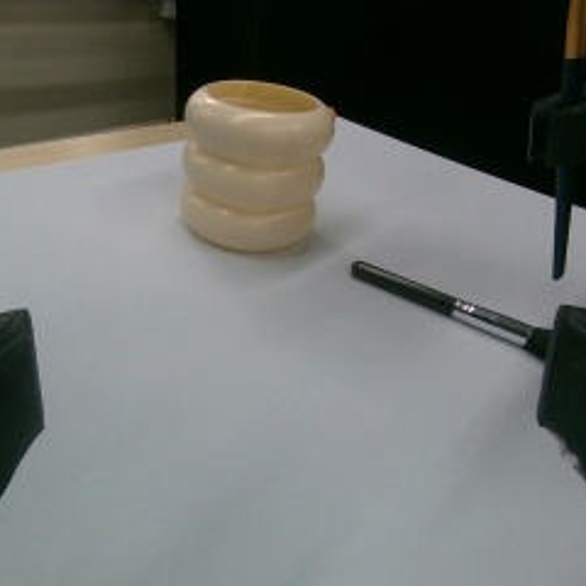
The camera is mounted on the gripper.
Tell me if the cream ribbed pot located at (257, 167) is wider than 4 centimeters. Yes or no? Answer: Yes
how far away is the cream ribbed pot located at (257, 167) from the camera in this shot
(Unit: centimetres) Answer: 34.3 centimeters
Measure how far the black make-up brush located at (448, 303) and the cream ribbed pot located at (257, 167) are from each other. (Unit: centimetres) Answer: 15.1 centimeters
